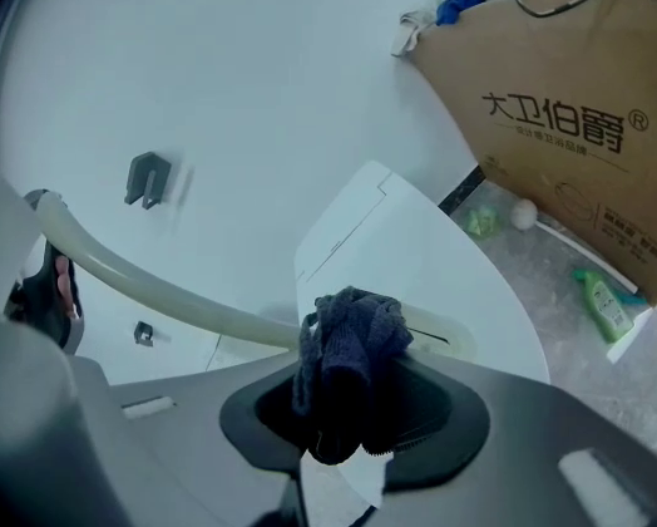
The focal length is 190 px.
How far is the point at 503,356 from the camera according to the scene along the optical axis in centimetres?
12.6

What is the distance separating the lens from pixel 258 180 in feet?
1.97

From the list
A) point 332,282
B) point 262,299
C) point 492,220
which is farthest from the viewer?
point 262,299

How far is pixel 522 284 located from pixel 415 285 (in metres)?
0.52

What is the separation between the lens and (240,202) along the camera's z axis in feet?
2.12

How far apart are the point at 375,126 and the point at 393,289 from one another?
0.54 m

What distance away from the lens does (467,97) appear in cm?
32.6

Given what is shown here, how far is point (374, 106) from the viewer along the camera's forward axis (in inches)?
18.50

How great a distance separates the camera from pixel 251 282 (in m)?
0.90

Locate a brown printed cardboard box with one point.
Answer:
(582,138)

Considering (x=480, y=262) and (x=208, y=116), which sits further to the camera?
(x=208, y=116)

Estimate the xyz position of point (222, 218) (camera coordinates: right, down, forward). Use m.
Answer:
(-0.406, -0.163, 0.676)

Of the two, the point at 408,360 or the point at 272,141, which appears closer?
the point at 408,360

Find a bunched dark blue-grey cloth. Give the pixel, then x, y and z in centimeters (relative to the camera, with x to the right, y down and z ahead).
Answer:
[351,339], at (1.0, 3.6, 8.6)

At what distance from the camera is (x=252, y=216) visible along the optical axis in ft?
2.25

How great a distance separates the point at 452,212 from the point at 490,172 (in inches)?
9.87

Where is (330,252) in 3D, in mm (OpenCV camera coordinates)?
(4, -26, 472)

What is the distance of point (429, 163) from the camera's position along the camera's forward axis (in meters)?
0.60

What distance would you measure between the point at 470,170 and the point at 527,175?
11.39 inches
